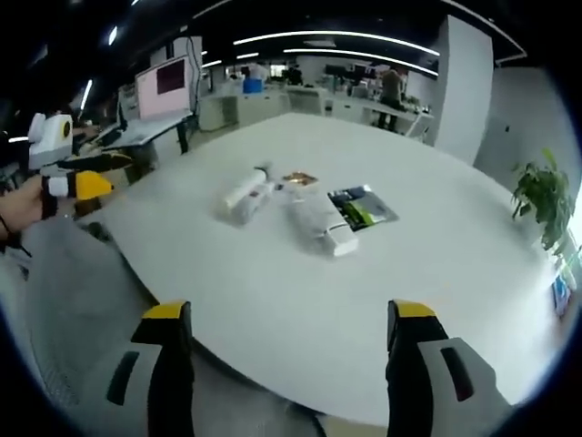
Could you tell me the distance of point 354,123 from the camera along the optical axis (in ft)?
3.23

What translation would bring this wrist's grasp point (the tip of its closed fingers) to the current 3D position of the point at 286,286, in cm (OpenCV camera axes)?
(-1.3, 3.2, 11.3)

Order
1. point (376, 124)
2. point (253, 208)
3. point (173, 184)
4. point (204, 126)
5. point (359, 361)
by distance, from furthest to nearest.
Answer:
point (376, 124) → point (204, 126) → point (173, 184) → point (253, 208) → point (359, 361)

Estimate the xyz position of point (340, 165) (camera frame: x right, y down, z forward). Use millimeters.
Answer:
(147, -152, 516)

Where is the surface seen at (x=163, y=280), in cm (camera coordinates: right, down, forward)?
(-18.6, 9.2, 23.3)

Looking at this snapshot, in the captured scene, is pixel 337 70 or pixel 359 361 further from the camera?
pixel 337 70

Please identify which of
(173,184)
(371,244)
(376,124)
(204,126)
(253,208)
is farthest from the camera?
(376,124)

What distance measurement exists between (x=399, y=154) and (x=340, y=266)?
23.93 inches

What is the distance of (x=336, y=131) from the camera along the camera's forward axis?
2.620 ft

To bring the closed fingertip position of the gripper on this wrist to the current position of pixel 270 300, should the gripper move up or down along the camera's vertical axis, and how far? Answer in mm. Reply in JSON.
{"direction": "down", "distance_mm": 46}

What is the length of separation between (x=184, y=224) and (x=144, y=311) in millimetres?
180

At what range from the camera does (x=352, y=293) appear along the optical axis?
0.23m

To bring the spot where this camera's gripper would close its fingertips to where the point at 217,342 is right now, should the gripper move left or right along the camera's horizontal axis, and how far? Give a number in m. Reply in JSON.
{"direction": "left", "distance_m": 0.092}

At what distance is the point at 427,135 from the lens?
2.15 metres

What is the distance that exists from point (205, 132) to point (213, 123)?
9.97 inches

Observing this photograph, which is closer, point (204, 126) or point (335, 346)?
point (335, 346)

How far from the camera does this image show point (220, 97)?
116.85 inches

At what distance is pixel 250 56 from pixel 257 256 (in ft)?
20.12

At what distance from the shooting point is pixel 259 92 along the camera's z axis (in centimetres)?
263.8

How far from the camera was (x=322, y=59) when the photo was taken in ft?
12.62

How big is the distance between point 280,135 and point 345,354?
0.75 m

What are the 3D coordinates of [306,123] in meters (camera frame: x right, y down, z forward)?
(0.096, -0.495, 0.908)

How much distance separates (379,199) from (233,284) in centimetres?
33.5

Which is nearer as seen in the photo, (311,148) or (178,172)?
(178,172)

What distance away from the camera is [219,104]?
3.10 meters

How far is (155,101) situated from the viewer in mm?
540

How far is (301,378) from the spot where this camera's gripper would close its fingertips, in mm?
113
